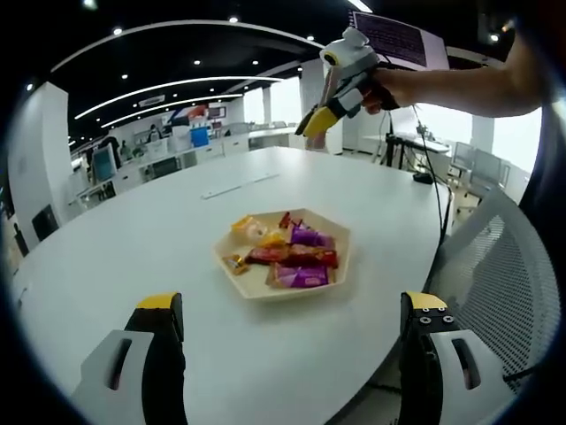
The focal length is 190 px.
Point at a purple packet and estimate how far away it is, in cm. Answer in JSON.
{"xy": [303, 278], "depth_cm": 23.0}
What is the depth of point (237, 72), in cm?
433.6
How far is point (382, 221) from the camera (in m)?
0.374
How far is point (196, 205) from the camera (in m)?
0.495
